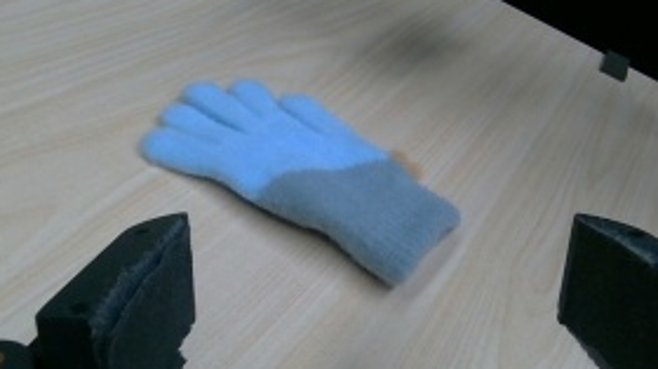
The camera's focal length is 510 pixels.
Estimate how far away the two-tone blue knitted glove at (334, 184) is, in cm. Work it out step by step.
Physical size ≈ 13.2 cm
Edges: (178, 103), (440, 239)
Size in the image = √((440 - 178)² + (239 - 103)²) = 295 px
Depth = focal length · physical size / size in the image = 510 · 13.2 / 295 = 22.8 cm
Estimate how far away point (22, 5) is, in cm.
26.2
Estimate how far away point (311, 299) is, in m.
0.19
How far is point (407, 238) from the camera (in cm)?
19.5
